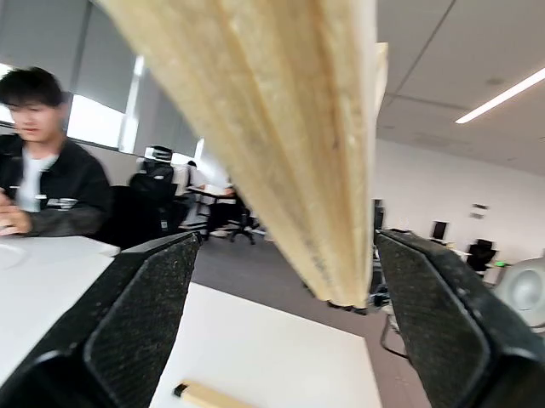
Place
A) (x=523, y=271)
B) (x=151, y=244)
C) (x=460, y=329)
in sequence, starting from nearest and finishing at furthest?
(x=460, y=329)
(x=151, y=244)
(x=523, y=271)

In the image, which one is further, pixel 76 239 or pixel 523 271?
pixel 76 239

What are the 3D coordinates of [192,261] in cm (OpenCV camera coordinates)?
(-3.1, 1.5, 9.2)

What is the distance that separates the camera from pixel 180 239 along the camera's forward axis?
0.086 metres

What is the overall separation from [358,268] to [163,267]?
3.26 inches

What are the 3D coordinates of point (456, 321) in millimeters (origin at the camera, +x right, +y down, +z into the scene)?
(38, 22, 55)

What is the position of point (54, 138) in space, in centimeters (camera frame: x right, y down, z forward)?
(-73.2, -26.8, 83.9)

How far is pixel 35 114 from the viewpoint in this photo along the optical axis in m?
0.781

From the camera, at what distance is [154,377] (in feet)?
0.220

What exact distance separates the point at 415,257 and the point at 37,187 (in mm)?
1138

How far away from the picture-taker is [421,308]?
0.068 metres

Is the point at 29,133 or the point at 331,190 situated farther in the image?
the point at 29,133

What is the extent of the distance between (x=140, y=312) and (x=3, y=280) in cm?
69.2

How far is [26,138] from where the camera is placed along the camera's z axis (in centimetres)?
80.0

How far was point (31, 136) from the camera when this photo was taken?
2.614 feet

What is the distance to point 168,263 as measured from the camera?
0.074 metres

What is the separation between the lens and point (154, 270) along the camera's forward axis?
6.8 centimetres

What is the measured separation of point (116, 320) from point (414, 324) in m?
0.074

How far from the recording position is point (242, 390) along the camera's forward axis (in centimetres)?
39.1

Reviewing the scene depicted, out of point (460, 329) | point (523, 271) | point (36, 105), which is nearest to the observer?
point (460, 329)

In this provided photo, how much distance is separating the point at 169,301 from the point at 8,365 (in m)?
0.449

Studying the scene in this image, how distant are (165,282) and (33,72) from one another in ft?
3.671

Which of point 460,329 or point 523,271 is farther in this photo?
point 523,271
